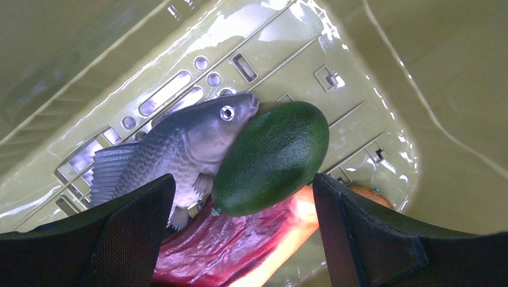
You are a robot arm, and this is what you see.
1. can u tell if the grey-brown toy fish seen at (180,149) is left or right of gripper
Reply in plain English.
The lateral correction needed for the grey-brown toy fish seen at (180,149) is to the left.
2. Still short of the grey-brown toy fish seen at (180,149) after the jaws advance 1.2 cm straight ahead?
yep
